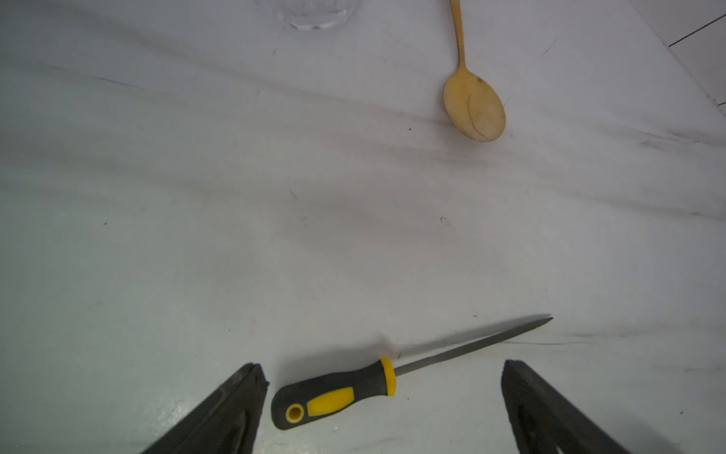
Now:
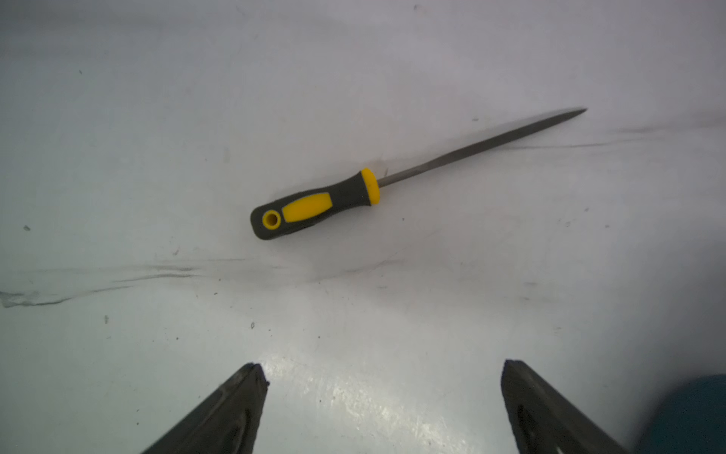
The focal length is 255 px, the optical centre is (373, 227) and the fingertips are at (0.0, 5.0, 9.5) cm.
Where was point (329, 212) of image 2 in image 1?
[350, 404]
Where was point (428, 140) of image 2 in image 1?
[437, 331]
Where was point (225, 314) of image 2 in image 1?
out of view
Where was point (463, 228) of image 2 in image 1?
[456, 409]
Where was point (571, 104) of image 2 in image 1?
[543, 310]
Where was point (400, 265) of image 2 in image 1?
[400, 442]
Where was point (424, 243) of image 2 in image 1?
[423, 422]
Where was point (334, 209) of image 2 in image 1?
[354, 401]
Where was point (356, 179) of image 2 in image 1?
[376, 369]
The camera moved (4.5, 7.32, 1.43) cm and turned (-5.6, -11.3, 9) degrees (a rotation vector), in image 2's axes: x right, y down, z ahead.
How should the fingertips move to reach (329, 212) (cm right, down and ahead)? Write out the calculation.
Same point in image 1: (350, 404)
Lens distortion: small
Without the rotation = (350, 404) rotated by (5.6, 11.3, -9) degrees = (425, 369)
Disparity in y = 369 - 212 = 157 px
Pixels from centre = 369 - 227 = 142 px
Depth = (focal length * move down - pixels from centre * move ahead) / disparity = (255 * 7.32 - 142 * 1.43) / 157 = (1866.6 - 203.06) / 157 = 1663.54 / 157 = 10.6 cm
Right of the camera = (x - centre x) * depth / focal length = (329 - 373) * 10.6 / 255 = -1.8 cm
Down from the camera = (y - centre y) * depth / focal length = (212 - 227) * 10.6 / 255 = -0.6 cm
Offset = (right, down, depth) - fingertips = (-1.8, -0.6, 10.6) - (0.0, 5.0, 9.5) = (-1.8, -5.6, 1.1) cm
Between the fingers? no
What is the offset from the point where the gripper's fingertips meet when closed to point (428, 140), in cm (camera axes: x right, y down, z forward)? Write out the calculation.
Same point in image 1: (437, 331)
Lens distortion: small, but non-square pixels can throw off triangulation
Estimated depth: about 12.6 cm
Right of the camera: about 2.7 cm
Down from the camera: about -4.0 cm
Offset = (right, down, depth) - fingertips = (2.7, -4.0, 12.6) - (0.0, 5.0, 9.5) = (2.7, -9.0, 3.1) cm
Between the fingers? no
